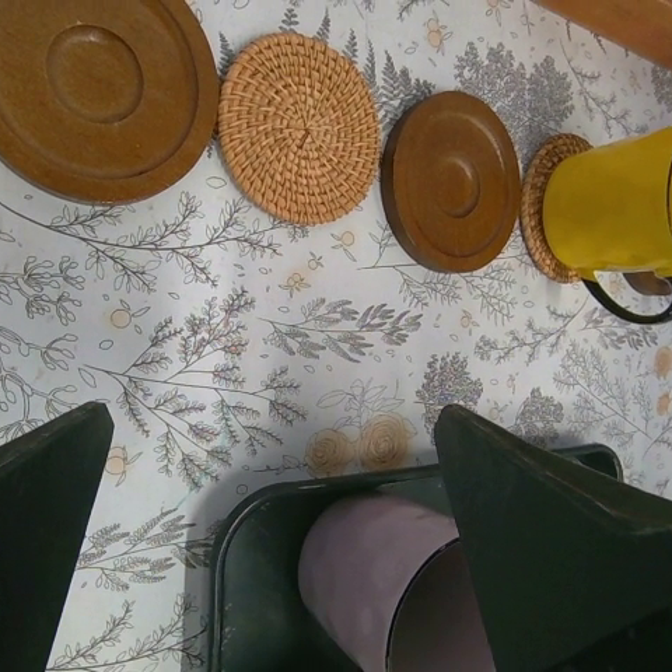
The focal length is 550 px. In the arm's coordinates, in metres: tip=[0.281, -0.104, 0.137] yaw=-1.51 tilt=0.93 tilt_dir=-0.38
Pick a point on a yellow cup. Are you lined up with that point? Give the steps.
Yellow cup: pixel (637, 203)
Going straight down, the gripper lands at: (144, 367)
Error right in the image ≈ 0.267 m
Error up in the image ≈ 0.089 m
Image right, in the arm's axes = (cos(yaw), sin(yaw)) = (cos(-1.51), sin(-1.51)) = (0.061, -0.998)
Image up, in the arm's axes = (-sin(yaw), cos(yaw)) = (0.998, 0.061)
Move = error right * image right + error up * image up = 0.267 * (0.061, -0.998) + 0.089 * (0.998, 0.061) = (0.105, -0.261) m
Goal = tip + move = (0.281, -0.104) + (0.105, -0.261) = (0.386, -0.365) m
Distance to move = sqrt(0.105^2 + (-0.261)^2) = 0.281 m
Lined up (within 0.02 m)? 0.281 >= 0.02, so no
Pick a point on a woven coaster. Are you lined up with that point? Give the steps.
Woven coaster: pixel (298, 118)
Going straight down, the gripper lands at: (144, 367)
Error right in the image ≈ 0.080 m
Error up in the image ≈ 0.126 m
Image right, in the arm's axes = (cos(yaw), sin(yaw)) = (cos(-1.51), sin(-1.51)) = (0.061, -0.998)
Image up, in the arm's axes = (-sin(yaw), cos(yaw)) = (0.998, 0.061)
Move = error right * image right + error up * image up = 0.080 * (0.061, -0.998) + 0.126 * (0.998, 0.061) = (0.131, -0.072) m
Goal = tip + move = (0.281, -0.104) + (0.131, -0.072) = (0.412, -0.176) m
Distance to move = sqrt(0.131^2 + (-0.072)^2) = 0.149 m
Lined up (within 0.02 m)? 0.149 >= 0.02, so no
